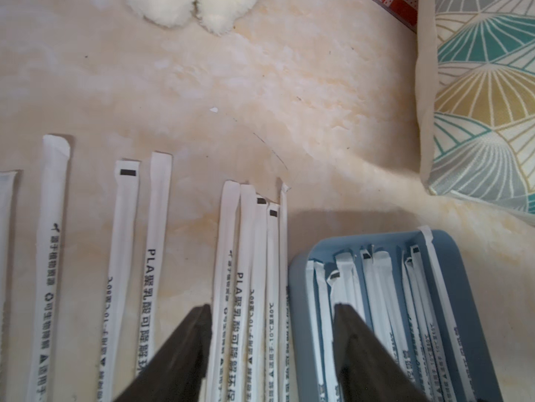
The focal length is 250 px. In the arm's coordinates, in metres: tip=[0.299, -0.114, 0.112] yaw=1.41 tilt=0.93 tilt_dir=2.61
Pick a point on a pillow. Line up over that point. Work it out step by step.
Pillow: at (519, 83)
Going straight down, the gripper lands at: (211, 302)
Error right in the image ≈ 0.228 m
Error up in the image ≈ 0.164 m
Image right, in the arm's axes = (cos(yaw), sin(yaw)) = (cos(1.41), sin(1.41)) = (0.160, 0.987)
Image up, in the arm's axes = (-sin(yaw), cos(yaw)) = (-0.987, 0.160)
Move = error right × image right + error up × image up = 0.228 × (0.160, 0.987) + 0.164 × (-0.987, 0.160) = (-0.125, 0.251) m
New position = tip + move = (0.299, -0.114) + (-0.125, 0.251) = (0.174, 0.137) m
Length of the move = √((-0.125)² + 0.251²) = 0.280 m
Lined up before moving (within 0.02 m)? 0.280 ≥ 0.02, so no
